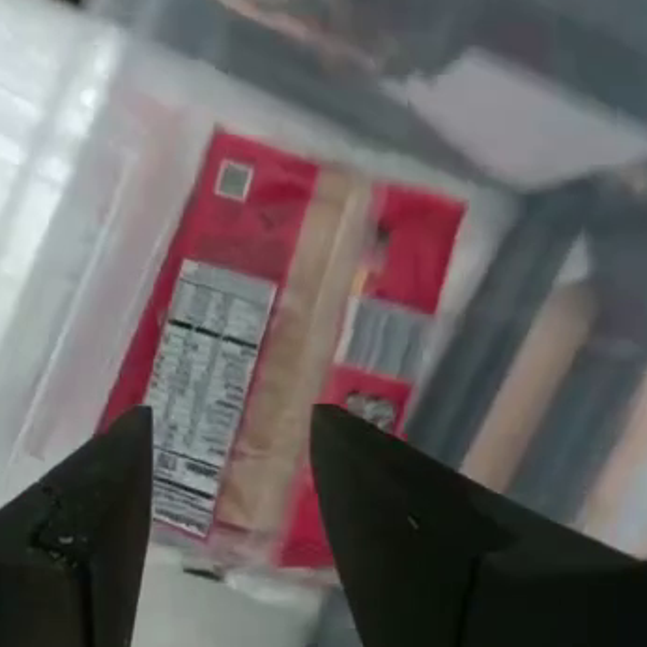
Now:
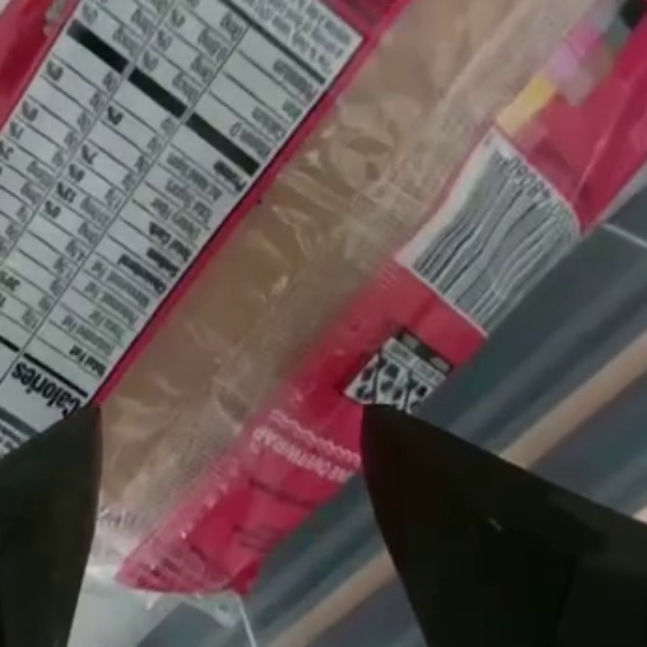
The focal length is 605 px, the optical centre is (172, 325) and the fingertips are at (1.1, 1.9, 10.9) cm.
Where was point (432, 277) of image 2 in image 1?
[356, 364]
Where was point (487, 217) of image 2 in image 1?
[369, 329]
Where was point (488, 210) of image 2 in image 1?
[368, 326]
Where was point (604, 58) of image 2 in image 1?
[382, 252]
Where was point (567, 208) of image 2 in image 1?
[411, 311]
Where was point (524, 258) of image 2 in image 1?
[401, 339]
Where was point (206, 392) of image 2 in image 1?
[272, 450]
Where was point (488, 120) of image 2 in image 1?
[345, 293]
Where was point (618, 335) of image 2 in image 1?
[501, 362]
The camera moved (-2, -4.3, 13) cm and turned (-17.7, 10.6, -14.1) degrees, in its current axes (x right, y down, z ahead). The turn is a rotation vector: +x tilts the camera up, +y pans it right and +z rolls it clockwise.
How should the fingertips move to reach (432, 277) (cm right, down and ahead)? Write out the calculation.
Match in image 1: (356, 364)
Lens distortion: small
Corrected for the turn = (356, 364) rotated by (17.7, -10.6, 14.1) degrees = (250, 207)
Parallax in x = 250 - 432 = -182 px
Pixels from centre = 250 - 172 = 78 px
Depth = (focal length * move right - pixels from centre * move ahead) / parallax = (605 * (-2) - 78 * 13) / (-182) = (-1210 - 1014) / (-182) = -2224 / (-182) = 12.2 cm
Right of the camera = (x - centre x) * depth / focal length = (432 - 172) * 12.2 / 605 = 5.2 cm
Down from the camera = (y - centre y) * depth / focal length = (277 - 325) * 12.2 / 605 = -1.0 cm
Offset = (right, down, depth) - fingertips = (5.2, -1.0, 12.2) - (1.1, 1.9, 10.9) = (4.1, -2.9, 1.3) cm
Is that point where the fingertips would close? no
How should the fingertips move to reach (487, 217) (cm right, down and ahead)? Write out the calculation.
Match in image 1: (369, 329)
Lens distortion: small
Corrected for the turn = (369, 329) rotated by (17.7, -10.6, 14.1) degrees = (272, 177)
Parallax in x = 272 - 487 = -215 px
Pixels from centre = 272 - 172 = 100 px
Depth = (focal length * move right - pixels from centre * move ahead) / parallax = (605 * (-2) - 100 * 13) / (-215) = (-1210 - 1300) / (-215) = -2510 / (-215) = 11.7 cm
Right of the camera = (x - centre x) * depth / focal length = (487 - 172) * 11.7 / 605 = 6.1 cm
Down from the camera = (y - centre y) * depth / focal length = (217 - 325) * 11.7 / 605 = -2.1 cm
Offset = (right, down, depth) - fingertips = (6.1, -2.1, 11.7) - (1.1, 1.9, 10.9) = (5.0, -4.0, 0.8) cm
Is that point where the fingertips would close? no
